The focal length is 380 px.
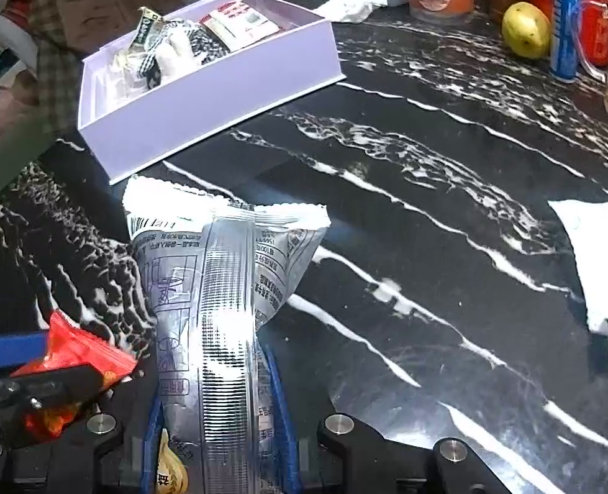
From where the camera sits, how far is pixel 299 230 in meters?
0.120

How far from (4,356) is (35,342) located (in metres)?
0.020

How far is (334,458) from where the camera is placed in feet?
0.239

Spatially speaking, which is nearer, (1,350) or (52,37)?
(1,350)

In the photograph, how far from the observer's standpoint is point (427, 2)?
1.152 ft

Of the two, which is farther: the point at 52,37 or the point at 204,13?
the point at 52,37

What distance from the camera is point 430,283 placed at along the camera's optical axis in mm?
183

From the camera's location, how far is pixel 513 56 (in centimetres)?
30.6

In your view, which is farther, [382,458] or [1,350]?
[1,350]

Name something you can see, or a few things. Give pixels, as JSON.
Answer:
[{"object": "glossy silver pouch", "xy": [222, 315]}]

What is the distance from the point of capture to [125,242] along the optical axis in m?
0.239

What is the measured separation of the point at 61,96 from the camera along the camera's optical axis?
698 mm

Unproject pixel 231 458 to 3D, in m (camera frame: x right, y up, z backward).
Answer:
(-0.014, -0.048, -0.077)

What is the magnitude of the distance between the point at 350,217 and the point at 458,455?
16.0cm

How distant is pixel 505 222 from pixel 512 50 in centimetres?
22.1

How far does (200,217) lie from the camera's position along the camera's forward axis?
10.6cm

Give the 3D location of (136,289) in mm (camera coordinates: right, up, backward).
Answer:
(-100, -26, -213)

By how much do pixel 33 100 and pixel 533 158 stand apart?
120.2 cm
